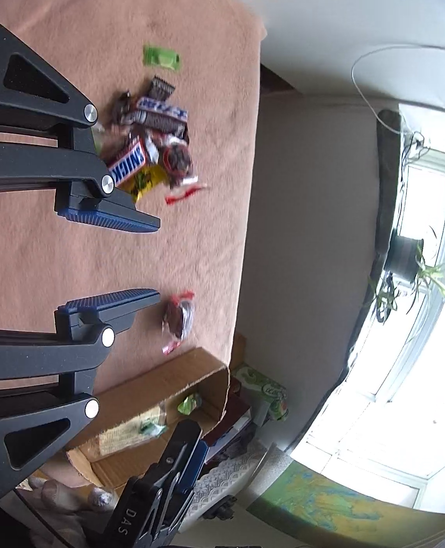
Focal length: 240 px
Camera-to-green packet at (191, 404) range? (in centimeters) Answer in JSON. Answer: {"result_cm": 36.8}
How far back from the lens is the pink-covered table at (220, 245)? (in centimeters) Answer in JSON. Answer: {"result_cm": 33.0}
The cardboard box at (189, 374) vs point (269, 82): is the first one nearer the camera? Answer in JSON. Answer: {"result": true}
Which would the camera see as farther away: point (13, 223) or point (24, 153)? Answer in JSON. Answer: {"result": "point (13, 223)"}
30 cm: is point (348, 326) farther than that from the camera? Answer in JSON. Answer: {"result": true}
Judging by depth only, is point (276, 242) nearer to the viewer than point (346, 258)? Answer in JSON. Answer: {"result": false}
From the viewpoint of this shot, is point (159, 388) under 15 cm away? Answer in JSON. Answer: {"result": false}
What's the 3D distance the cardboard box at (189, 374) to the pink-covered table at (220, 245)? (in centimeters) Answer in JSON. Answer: {"result_cm": 18.1}
